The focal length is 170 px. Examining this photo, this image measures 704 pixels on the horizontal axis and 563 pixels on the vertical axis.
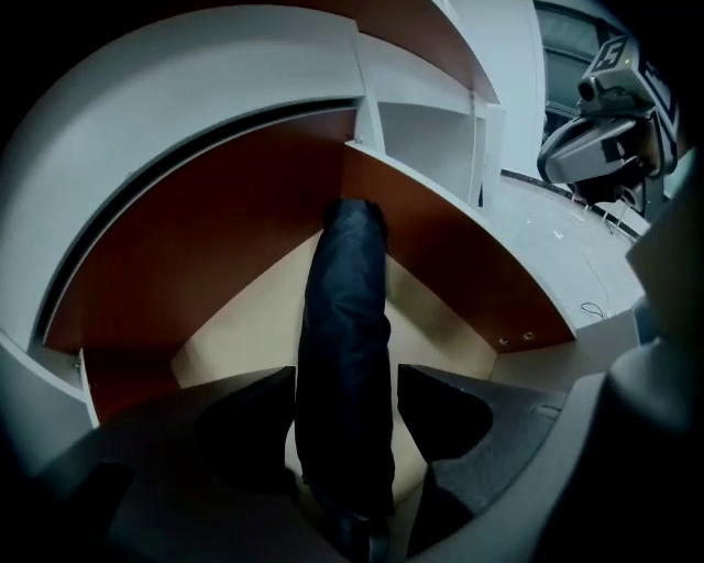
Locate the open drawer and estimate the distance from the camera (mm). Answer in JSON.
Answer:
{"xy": [452, 257], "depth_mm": 131}

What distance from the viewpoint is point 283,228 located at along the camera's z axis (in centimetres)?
14.9

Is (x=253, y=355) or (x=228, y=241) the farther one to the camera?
(x=253, y=355)

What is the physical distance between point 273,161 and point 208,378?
0.196 meters

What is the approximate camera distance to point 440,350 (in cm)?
15.0

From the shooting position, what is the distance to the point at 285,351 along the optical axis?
5.37 inches

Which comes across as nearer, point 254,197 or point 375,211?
point 254,197

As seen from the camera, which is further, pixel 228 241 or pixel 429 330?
pixel 429 330

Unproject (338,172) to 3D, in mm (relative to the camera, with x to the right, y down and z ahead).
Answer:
(-13, -110, 147)

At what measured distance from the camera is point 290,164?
0.107 metres

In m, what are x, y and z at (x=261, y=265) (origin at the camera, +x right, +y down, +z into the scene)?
(-0.092, -0.017, 0.157)

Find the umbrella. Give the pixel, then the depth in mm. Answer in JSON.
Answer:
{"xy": [347, 286], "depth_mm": 101}

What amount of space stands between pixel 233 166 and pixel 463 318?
24.2 centimetres

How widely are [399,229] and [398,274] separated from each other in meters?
0.051

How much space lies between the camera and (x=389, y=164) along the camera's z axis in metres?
0.114

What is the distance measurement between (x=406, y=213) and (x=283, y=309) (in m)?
0.143

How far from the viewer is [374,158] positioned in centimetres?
11.8

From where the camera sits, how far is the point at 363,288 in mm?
103

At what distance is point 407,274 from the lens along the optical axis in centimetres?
18.1
